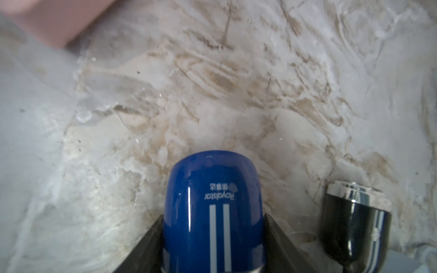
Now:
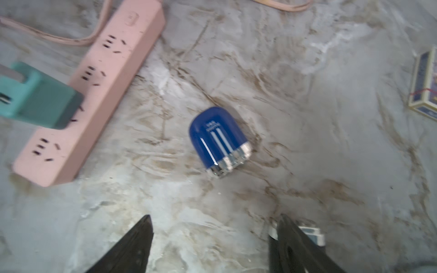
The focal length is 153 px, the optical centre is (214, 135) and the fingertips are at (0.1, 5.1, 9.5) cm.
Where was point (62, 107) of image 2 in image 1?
out of view
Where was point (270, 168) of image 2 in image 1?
[333, 126]
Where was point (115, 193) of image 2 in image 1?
[143, 99]
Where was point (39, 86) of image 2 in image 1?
out of view
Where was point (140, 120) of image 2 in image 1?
[195, 4]
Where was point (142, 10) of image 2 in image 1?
out of view
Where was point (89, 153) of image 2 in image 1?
[102, 18]
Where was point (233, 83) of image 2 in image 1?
[314, 11]
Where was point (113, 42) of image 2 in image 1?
out of view
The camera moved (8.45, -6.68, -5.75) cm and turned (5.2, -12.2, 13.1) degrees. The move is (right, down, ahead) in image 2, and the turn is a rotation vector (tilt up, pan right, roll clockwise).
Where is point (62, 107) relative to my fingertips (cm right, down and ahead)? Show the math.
Match in image 1: out of view, so can't triangulate
Estimated depth ≈ 14.7 cm
Right of the camera ≈ -14.7 cm
Down from the camera ≈ -2.5 cm
From the fingertips = (right, down, depth) - fingertips = (-14.7, -2.5, 14.7) - (0.1, 5.1, 9.5) = (-14.8, -7.6, 5.2) cm
Between the fingers? no
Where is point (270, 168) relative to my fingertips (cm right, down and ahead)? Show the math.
Match in image 1: (333, 126)
Lens distortion: small
Without the rotation = (333, 126) rotated by (-5.2, 12.2, -13.1) degrees = (390, 103)
Shift in x = 390 - 270 = 120 px
Pixels from centre = 390 - 214 = 176 px
Depth = (focal length · move right - pixels from centre · move ahead) / shift = (153 · 8.45 - 176 · (-5.75)) / 120 = (1292.85 - (-1012)) / 120 = 2304.85 / 120 = 19.2 cm
Right of the camera ≈ 7.0 cm
Down from the camera ≈ 3.9 cm
From the fingertips = (right, down, depth) - fingertips = (7.0, 3.9, 19.2) - (0.1, 5.1, 9.5) = (6.9, -1.2, 9.7) cm
Between the fingers? no
